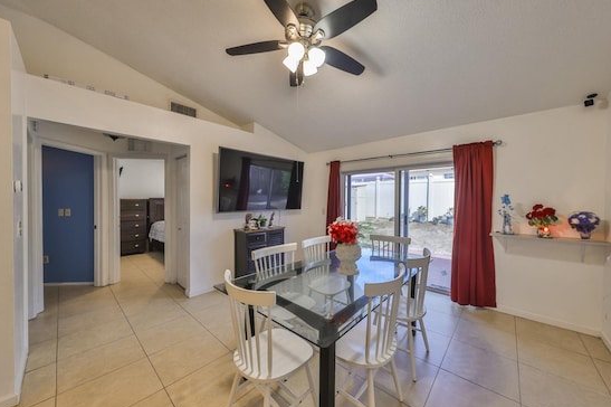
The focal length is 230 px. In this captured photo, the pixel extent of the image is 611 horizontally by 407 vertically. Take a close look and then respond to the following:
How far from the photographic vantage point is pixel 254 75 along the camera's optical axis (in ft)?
9.03

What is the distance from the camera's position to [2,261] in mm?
1666

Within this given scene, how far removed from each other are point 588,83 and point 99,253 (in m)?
6.06

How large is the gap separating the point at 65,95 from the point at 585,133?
5.04 metres

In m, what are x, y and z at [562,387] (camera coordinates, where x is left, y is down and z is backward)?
(-1.83, 1.30, -1.49)

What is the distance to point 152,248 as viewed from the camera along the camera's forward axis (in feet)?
19.5

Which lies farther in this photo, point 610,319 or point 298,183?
point 298,183

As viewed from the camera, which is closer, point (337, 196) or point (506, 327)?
point (506, 327)

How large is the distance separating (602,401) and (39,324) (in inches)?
189

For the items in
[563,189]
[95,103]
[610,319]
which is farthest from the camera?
[95,103]

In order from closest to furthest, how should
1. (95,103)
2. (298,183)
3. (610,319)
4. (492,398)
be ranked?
(492,398) → (610,319) → (95,103) → (298,183)

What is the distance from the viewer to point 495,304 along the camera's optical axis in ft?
8.27

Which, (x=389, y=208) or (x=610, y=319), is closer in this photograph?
(x=610, y=319)

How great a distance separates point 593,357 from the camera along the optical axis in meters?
1.74

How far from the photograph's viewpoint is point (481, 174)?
102 inches

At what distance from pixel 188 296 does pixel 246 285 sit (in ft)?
6.23

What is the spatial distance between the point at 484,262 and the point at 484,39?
230 centimetres

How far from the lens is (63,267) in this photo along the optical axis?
372cm

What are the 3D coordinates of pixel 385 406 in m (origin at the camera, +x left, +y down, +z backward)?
(-0.53, 1.30, -1.46)

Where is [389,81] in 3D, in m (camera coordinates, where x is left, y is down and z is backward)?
(-0.90, -1.29, -2.37)

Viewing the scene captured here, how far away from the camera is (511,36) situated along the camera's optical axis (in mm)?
1641

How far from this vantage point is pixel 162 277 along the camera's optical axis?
4074mm

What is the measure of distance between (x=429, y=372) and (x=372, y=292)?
1.16 m
